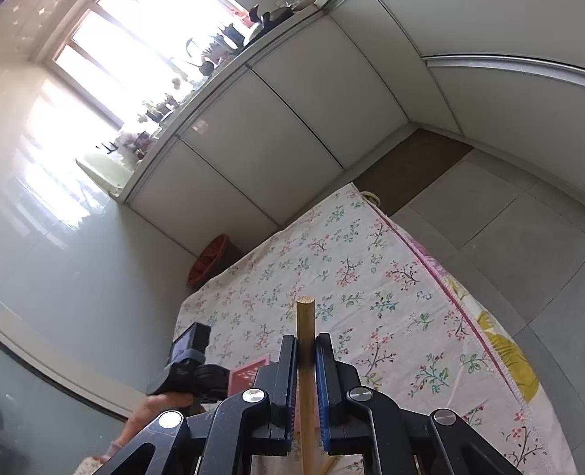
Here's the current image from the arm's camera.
Pixel (482,104) has a depth from the camera of 559mm.
The image puts pixel (450,314) at a depth of 262mm.
Seen from the camera, pixel (307,288) lies at a depth of 480mm.
Measured from the camera, pixel (272,290) is 556mm away.
The distance from the camera to pixel (157,283) is 949mm.
Measured from the camera, pixel (429,281) is 312mm away.
Measured from the camera, pixel (124,325) is 692mm away.
